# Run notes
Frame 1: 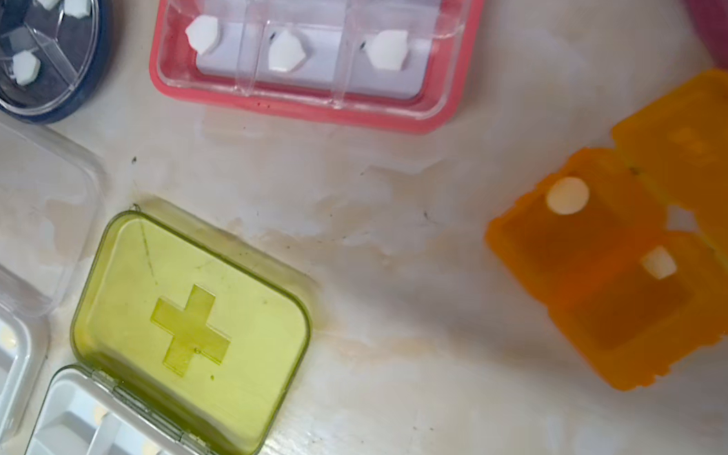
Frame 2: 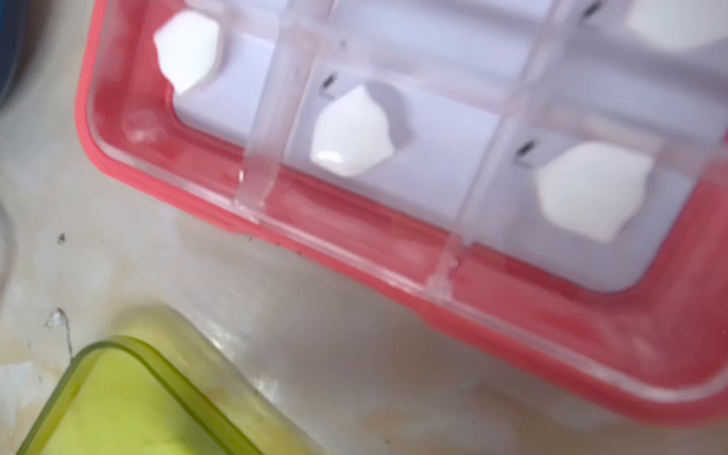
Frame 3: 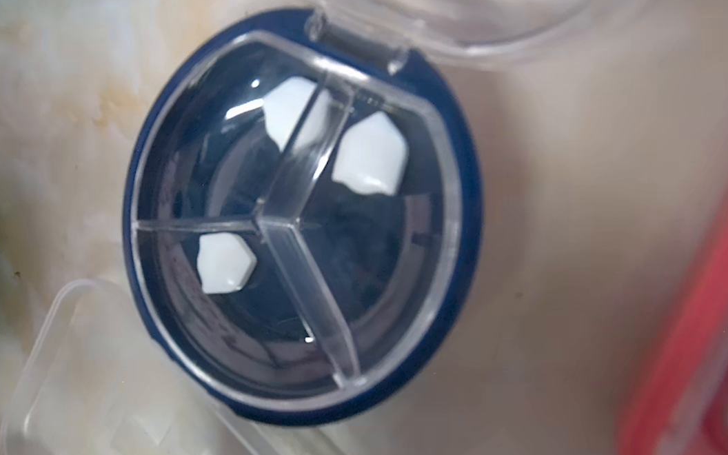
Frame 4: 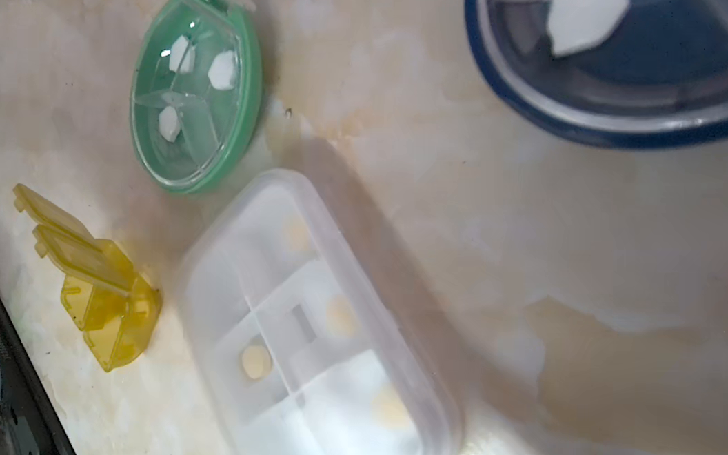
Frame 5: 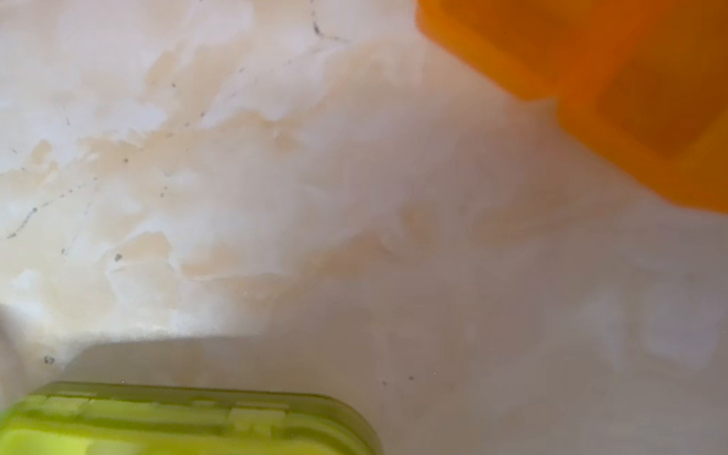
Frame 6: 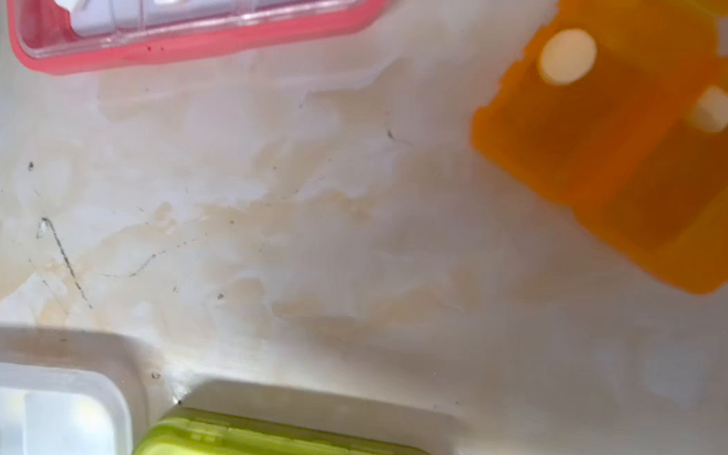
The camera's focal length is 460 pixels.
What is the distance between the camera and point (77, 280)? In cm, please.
14.8 cm
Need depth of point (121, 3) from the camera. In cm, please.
14.0 cm
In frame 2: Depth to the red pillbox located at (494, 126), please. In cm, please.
8.8 cm
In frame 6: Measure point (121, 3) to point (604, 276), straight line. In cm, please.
15.8 cm
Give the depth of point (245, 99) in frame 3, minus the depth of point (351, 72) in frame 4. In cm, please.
-6.0 cm
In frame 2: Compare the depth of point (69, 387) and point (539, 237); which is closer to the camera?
Point (539, 237)
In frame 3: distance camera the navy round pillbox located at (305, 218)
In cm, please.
9.7 cm
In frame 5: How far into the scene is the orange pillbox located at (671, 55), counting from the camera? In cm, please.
9.3 cm
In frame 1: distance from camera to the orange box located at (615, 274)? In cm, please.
16.0 cm
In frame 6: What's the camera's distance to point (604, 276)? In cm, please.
13.9 cm
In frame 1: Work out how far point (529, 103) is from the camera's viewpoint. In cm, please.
18.3 cm
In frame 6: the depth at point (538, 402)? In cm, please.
14.0 cm
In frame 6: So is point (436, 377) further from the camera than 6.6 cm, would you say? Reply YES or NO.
YES
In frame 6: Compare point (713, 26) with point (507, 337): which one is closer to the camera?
Point (713, 26)
